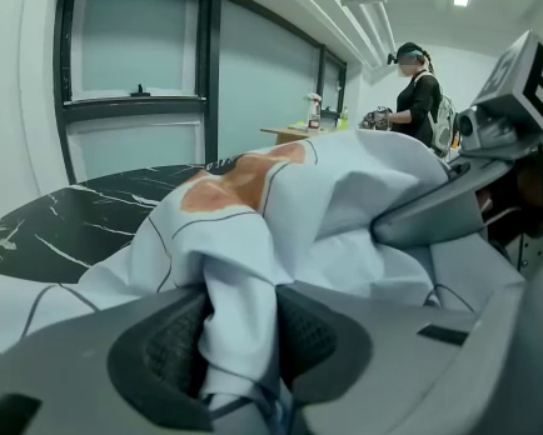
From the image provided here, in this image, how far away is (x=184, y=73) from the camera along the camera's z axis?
871 millimetres

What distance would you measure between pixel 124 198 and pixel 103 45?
3.183 ft

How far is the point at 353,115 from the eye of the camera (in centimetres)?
273.9

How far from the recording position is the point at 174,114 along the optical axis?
3.072 ft

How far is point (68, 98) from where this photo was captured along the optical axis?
43.9 centimetres

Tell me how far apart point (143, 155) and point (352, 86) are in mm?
3162

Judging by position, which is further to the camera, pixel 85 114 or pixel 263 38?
pixel 263 38

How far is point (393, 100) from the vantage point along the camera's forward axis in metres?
3.020

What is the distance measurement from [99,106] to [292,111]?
5.874 feet

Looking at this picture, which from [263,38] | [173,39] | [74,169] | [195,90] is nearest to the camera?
[74,169]

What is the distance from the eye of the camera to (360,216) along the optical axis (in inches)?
5.19

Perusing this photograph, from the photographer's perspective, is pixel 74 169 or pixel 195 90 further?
pixel 195 90

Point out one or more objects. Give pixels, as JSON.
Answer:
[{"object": "person", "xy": [419, 105]}]

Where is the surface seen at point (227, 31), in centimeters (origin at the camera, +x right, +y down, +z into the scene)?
(-25.4, -127.8, 90.3)

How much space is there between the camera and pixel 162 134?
3.089 feet

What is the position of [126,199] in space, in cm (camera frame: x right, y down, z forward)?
(-26.4, -2.6, 28.5)

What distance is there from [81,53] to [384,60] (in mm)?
4144

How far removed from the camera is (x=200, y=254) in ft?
0.274
